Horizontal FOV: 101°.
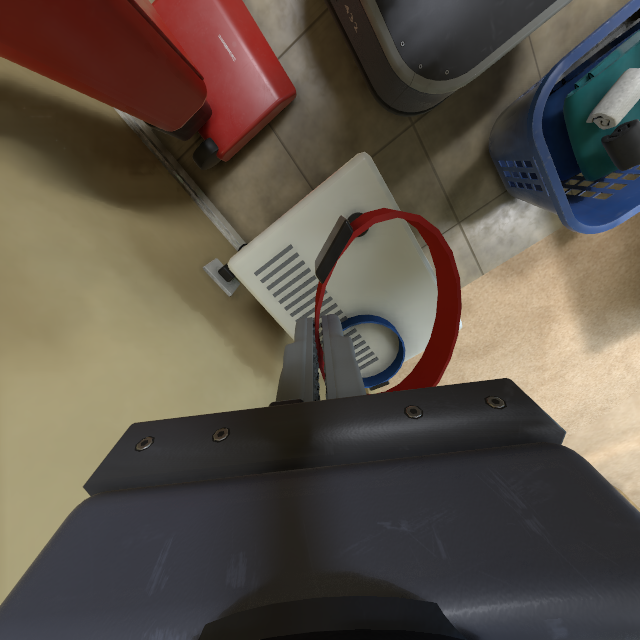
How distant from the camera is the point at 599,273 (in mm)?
963

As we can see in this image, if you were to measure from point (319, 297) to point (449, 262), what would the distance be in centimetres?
6.6

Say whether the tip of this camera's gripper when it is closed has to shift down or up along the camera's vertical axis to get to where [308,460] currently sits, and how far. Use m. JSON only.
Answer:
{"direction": "down", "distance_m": 0.025}

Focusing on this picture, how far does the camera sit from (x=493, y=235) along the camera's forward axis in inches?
35.20

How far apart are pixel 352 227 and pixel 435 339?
0.296 ft

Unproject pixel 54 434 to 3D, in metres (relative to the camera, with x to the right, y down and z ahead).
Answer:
(-0.223, 0.096, 0.222)

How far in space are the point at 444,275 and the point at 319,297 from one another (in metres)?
0.07

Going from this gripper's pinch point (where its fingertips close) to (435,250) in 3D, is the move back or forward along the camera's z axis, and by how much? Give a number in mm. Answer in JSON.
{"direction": "back", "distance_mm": 22}

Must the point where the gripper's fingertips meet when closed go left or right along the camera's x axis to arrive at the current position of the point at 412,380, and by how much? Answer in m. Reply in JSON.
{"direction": "right", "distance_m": 0.064}

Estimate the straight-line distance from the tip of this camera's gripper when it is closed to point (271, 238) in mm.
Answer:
249

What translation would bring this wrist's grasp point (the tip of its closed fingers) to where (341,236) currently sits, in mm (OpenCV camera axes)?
(10, -44, -43)

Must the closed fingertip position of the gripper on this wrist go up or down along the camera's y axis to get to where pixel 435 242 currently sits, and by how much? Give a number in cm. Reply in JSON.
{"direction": "up", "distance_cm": 4.5}

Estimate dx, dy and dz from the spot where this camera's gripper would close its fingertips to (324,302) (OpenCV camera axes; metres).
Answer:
(0.007, -0.034, 0.249)

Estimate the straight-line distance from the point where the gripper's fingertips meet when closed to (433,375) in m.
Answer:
0.08

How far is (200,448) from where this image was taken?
6.6 centimetres

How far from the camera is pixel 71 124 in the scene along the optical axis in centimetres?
47.7

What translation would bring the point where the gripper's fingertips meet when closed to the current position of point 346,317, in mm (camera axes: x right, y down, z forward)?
(43, -10, 261)

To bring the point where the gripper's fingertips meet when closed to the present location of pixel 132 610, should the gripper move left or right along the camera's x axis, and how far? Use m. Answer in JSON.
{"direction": "left", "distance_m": 0.028}

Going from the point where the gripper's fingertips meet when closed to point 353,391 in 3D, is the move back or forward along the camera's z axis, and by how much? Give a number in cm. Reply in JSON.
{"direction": "back", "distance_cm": 6.8}

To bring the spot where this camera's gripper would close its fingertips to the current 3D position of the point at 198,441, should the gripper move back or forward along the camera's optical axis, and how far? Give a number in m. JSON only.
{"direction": "back", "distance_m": 0.095}
